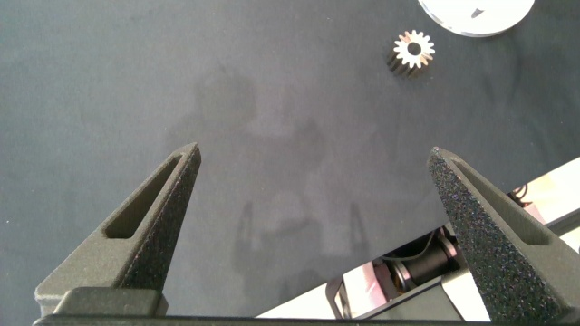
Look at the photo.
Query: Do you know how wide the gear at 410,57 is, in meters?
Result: 0.037 m, roughly.
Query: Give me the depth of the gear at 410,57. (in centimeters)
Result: 30.2 cm.
